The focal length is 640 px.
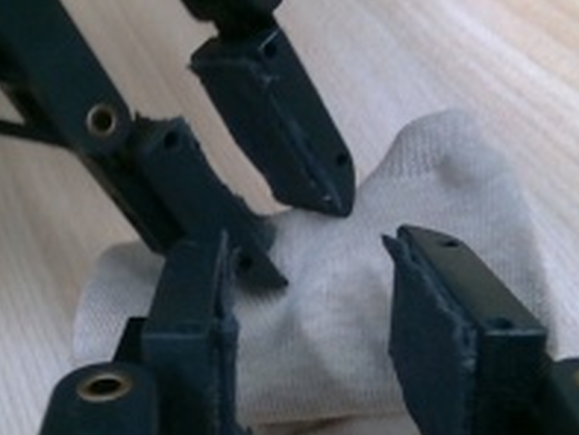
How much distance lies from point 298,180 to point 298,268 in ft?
0.063

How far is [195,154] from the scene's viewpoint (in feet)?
0.341

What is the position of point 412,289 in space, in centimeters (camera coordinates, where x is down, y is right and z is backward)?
(0.9, 1.6, -8.4)

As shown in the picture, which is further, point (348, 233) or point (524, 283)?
point (348, 233)

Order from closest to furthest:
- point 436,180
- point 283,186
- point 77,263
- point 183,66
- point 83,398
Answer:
point 83,398, point 436,180, point 283,186, point 77,263, point 183,66

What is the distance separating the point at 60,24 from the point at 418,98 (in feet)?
0.387

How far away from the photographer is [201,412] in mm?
65

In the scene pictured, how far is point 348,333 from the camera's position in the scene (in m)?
0.105

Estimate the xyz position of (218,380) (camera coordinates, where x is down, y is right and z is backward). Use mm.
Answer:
(18, -8, -70)

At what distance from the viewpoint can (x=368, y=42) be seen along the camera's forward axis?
0.195 meters

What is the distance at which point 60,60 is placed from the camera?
0.289ft

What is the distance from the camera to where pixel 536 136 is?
174 millimetres

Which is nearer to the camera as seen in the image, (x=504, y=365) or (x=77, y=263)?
(x=504, y=365)

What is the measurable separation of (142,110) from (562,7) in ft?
0.423

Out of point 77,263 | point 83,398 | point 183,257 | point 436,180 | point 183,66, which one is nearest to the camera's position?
point 83,398

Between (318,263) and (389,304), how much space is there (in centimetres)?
2.2

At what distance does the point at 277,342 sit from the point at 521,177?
91mm

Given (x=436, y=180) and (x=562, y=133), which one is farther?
(x=562, y=133)

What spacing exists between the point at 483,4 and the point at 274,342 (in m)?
0.138

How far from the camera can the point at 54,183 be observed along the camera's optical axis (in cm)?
17.8

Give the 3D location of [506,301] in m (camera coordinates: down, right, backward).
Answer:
(0.010, 0.025, -0.074)

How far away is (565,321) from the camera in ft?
0.490

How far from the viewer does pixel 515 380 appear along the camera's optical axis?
0.068m
